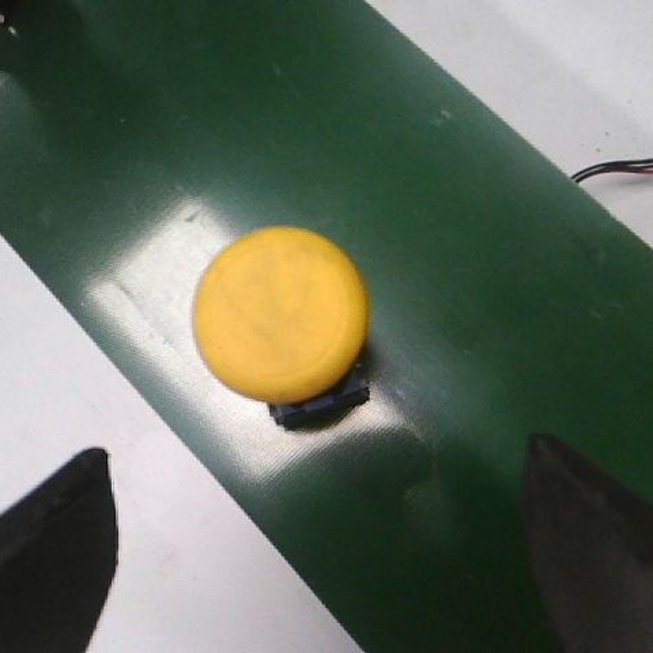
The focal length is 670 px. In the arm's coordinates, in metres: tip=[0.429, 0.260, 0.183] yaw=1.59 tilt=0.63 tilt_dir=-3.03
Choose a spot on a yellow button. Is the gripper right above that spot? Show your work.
Yellow button: pixel (280, 316)
Spot straight below the gripper: (352, 495)
Gap right in the image ≈ -0.011 m
Gap up in the image ≈ 0.038 m
Image right, in the arm's axes = (cos(yaw), sin(yaw)) = (cos(1.59), sin(1.59)) = (-0.019, 1.000)
Image up, in the arm's axes = (-sin(yaw), cos(yaw)) = (-1.000, -0.019)
Move = gap right × image right + gap up × image up = -0.011 × (-0.019, 1.000) + 0.038 × (-1.000, -0.019) = (-0.038, -0.012) m
New position = tip + move = (0.429, 0.260) + (-0.038, -0.012) = (0.391, 0.248) m
Length of the move = √((-0.038)² + (-0.012)²) = 0.040 m
Lined up (within 0.02 m)? 0.040 ≥ 0.02, so no
